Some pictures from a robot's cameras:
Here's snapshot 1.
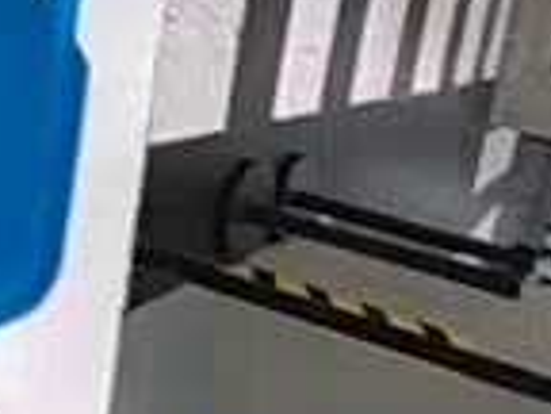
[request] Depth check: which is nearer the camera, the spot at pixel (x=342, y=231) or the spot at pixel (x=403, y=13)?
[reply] The spot at pixel (x=342, y=231)
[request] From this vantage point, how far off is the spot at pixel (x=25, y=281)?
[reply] 1.2 feet
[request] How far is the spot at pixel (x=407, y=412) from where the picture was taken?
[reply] 8.1 feet
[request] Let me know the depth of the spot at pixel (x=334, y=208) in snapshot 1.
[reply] 8.9 feet
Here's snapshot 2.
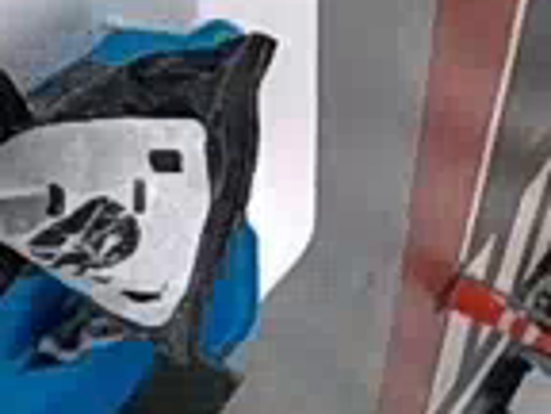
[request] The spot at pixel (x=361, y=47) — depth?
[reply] 8.5 feet
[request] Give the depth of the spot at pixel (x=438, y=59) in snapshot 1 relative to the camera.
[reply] 14.7 feet
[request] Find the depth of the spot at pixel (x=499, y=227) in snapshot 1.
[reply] 29.0 feet
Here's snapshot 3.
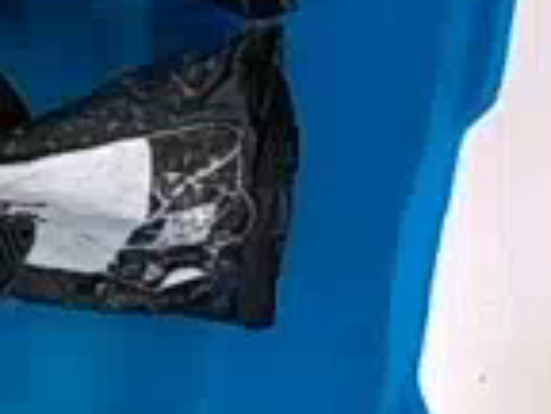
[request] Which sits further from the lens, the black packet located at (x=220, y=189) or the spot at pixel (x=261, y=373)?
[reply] The spot at pixel (x=261, y=373)
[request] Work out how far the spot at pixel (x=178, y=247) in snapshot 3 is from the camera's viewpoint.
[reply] 0.7 feet
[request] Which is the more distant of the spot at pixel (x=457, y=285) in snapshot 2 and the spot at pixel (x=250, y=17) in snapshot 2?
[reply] The spot at pixel (x=457, y=285) in snapshot 2
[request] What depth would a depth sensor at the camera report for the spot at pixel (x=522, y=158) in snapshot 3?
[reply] 1.1 feet
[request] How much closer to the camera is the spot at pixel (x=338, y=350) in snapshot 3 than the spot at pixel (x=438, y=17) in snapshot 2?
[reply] 9.1 feet
